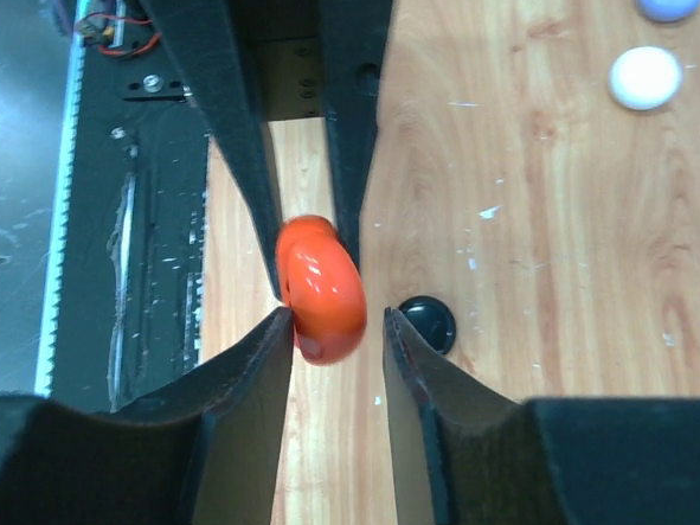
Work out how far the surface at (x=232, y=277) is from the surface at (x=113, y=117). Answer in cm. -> ~17.6 centimeters
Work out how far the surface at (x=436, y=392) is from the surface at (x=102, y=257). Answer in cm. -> ~36.3 centimeters
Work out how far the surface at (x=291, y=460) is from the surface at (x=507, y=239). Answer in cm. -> ~23.2 centimeters
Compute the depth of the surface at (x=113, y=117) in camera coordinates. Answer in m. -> ~0.392 meters
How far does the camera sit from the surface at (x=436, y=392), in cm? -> ~8.1 centimeters
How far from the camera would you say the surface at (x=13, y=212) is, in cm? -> ~38.5 centimeters
